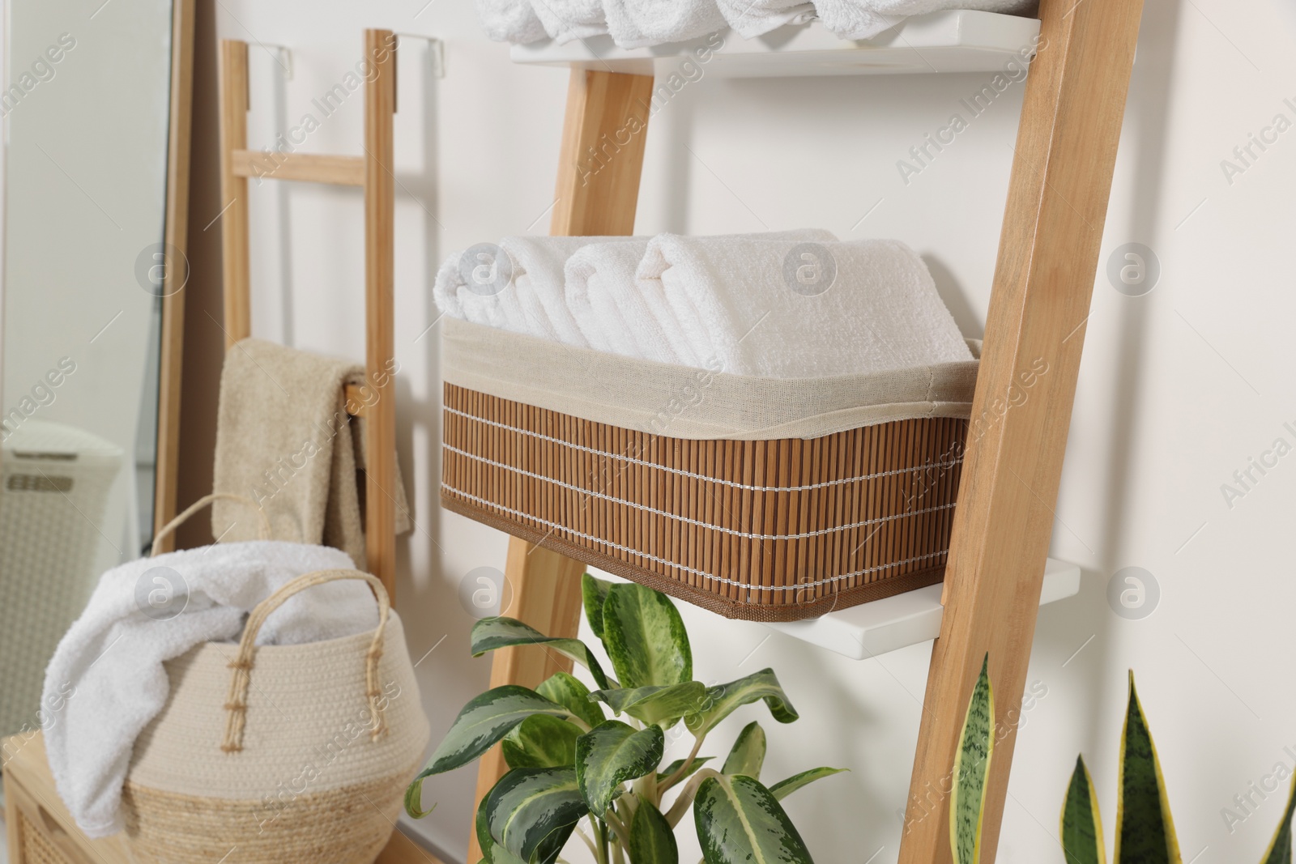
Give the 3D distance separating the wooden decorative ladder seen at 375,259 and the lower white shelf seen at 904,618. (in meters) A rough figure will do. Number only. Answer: 0.84
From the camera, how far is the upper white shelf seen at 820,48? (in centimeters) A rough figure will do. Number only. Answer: 104
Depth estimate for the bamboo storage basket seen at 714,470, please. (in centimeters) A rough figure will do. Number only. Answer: 105
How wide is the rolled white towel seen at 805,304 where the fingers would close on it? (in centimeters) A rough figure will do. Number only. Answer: 9
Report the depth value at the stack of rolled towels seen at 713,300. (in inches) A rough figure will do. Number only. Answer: 41
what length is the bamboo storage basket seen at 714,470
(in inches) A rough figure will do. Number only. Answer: 13
